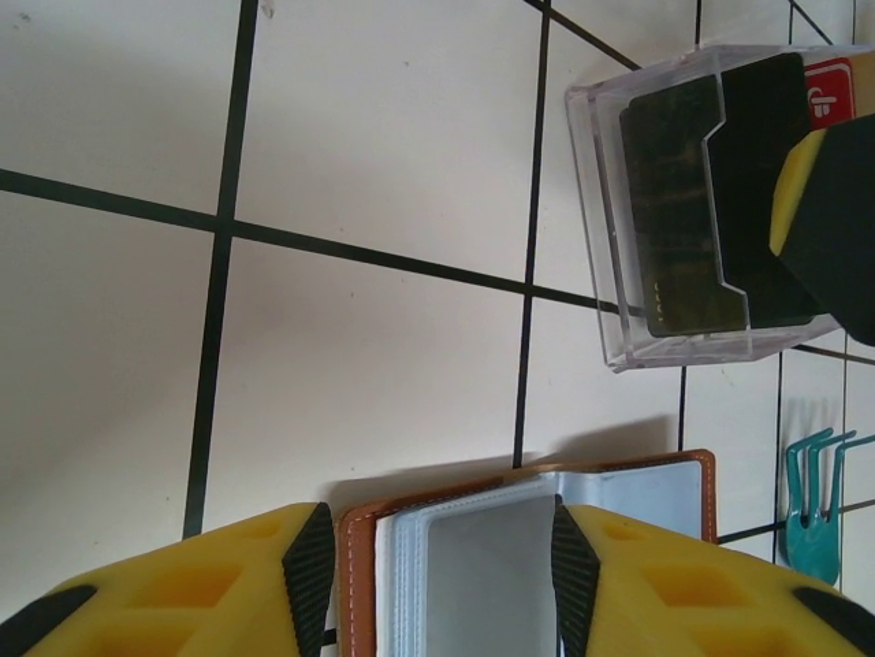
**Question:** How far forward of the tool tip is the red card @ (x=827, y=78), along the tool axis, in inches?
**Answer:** Looks like 5.3 in.

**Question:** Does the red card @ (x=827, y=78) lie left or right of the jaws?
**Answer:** Looks like right.

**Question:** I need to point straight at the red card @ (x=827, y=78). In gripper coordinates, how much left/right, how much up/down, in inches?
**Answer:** Move 5.2 in to the right and 2.7 in up.

